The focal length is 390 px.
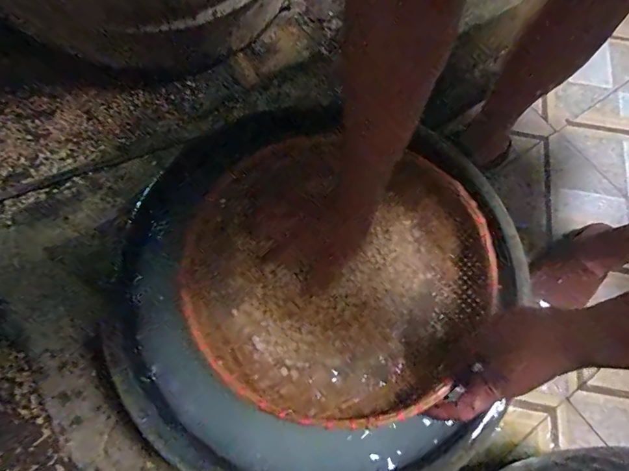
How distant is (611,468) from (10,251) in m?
0.78

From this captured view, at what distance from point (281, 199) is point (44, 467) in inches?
17.57

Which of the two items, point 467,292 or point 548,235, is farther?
point 548,235

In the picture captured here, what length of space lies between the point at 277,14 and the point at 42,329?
2.131 ft

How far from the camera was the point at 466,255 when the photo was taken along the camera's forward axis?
49.4 centimetres

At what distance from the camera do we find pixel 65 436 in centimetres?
50.3

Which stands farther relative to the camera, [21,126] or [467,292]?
[21,126]

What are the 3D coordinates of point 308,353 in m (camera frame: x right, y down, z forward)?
(-0.006, 0.133, 0.443)

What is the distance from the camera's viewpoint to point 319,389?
0.42 meters

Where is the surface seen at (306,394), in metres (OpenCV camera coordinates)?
(-0.009, 0.172, 0.424)

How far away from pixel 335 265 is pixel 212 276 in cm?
15.1

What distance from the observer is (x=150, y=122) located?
2.205 ft

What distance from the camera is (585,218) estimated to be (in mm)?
817

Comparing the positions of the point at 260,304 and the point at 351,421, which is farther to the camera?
the point at 260,304

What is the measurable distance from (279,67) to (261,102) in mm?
79

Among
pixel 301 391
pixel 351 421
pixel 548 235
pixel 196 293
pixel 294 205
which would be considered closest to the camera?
pixel 351 421

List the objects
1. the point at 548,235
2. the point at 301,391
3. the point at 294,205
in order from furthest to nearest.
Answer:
the point at 548,235, the point at 294,205, the point at 301,391

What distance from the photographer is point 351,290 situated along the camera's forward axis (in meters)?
0.47

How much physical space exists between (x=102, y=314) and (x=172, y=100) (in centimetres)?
37.3

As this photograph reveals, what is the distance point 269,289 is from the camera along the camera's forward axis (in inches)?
18.57

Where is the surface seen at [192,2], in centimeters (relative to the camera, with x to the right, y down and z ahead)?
(-16.4, -31.5, 53.2)

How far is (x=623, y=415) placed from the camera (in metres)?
0.71

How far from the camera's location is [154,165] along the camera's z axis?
2.112 ft
